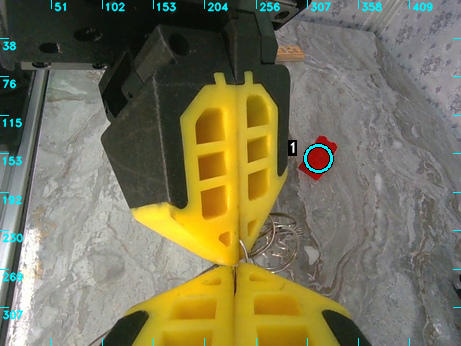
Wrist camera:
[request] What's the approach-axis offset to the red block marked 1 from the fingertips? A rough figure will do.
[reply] Roughly 289 millimetres
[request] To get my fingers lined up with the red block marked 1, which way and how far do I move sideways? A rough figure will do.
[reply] 119 millimetres to the right
